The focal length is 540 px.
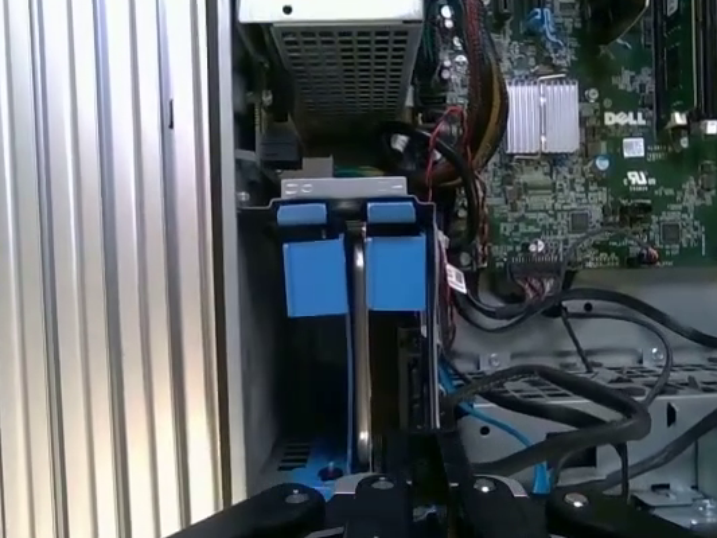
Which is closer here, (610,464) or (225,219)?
(225,219)

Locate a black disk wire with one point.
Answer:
(622, 425)

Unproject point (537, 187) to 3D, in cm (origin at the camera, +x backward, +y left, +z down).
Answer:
(-32.5, -11.0, -5.0)

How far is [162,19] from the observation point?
351mm

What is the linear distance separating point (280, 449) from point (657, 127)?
29.3 centimetres

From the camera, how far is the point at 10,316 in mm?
339

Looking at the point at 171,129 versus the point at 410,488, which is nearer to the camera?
the point at 410,488

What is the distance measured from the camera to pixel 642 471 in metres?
0.235

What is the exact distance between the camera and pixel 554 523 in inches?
3.69

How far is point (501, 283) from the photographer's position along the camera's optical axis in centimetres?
32.8

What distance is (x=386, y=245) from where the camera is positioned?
188 millimetres

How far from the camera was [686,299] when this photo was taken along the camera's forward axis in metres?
0.336

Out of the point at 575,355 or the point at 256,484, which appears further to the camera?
the point at 575,355

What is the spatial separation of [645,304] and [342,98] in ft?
0.751

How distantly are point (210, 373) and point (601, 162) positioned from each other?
27.5cm

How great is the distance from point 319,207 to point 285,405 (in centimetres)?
13.4

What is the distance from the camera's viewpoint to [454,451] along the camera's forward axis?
0.131 m

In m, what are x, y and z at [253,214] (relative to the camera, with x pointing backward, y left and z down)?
(-0.190, 0.037, -0.019)
